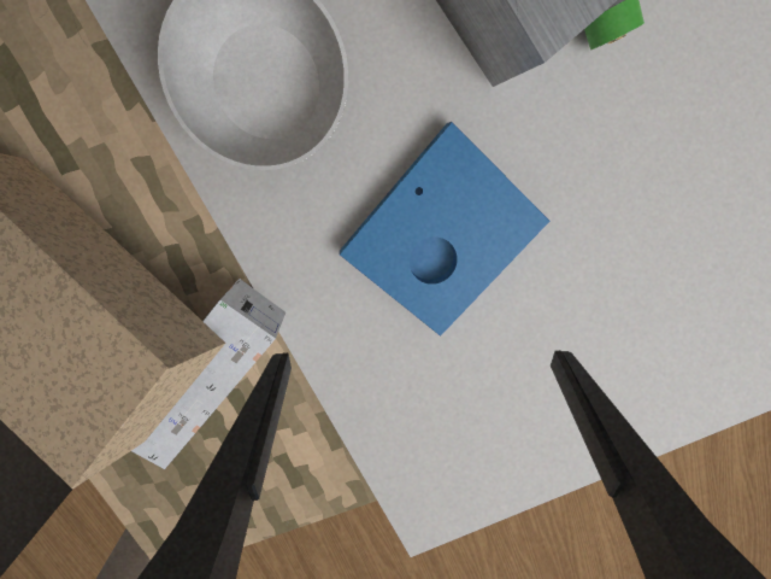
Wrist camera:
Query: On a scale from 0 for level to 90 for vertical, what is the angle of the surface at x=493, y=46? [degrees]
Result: 90
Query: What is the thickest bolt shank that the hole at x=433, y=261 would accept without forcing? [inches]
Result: 1.2
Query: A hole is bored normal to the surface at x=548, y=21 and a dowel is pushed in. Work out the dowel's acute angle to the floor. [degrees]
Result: 90
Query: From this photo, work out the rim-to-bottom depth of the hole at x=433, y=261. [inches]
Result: 0.4
